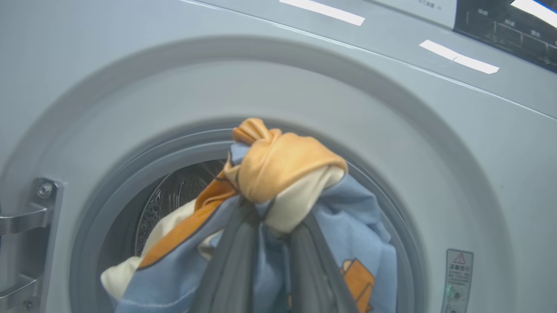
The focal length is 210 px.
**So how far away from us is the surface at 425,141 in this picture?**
About 16.2 centimeters from the camera.

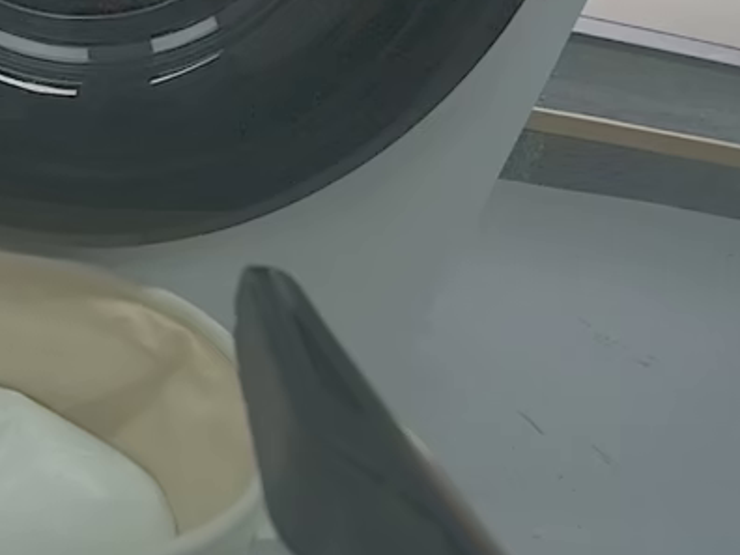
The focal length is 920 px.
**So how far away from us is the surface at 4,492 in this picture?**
About 57.5 centimeters from the camera.

